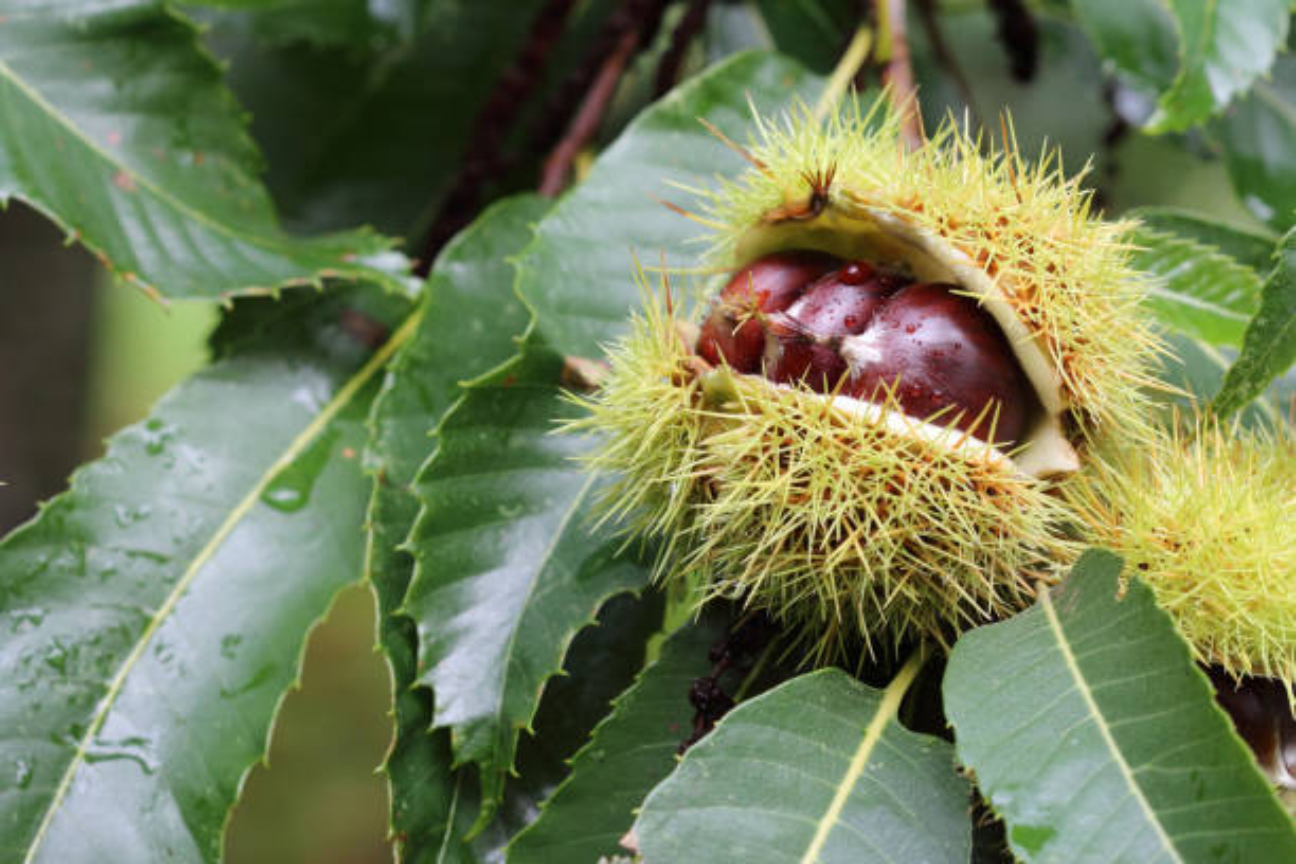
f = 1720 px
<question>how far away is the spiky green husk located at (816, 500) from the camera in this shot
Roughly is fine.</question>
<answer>23 cm.</answer>
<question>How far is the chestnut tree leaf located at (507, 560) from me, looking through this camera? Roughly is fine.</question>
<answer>27 cm.</answer>
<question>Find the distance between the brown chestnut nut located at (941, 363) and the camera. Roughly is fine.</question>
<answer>24 cm.</answer>
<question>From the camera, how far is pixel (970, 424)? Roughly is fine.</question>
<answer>24 cm.</answer>
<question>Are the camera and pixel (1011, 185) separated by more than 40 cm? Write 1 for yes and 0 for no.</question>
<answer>0</answer>
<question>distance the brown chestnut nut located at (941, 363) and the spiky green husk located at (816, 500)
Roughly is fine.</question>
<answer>3 cm.</answer>
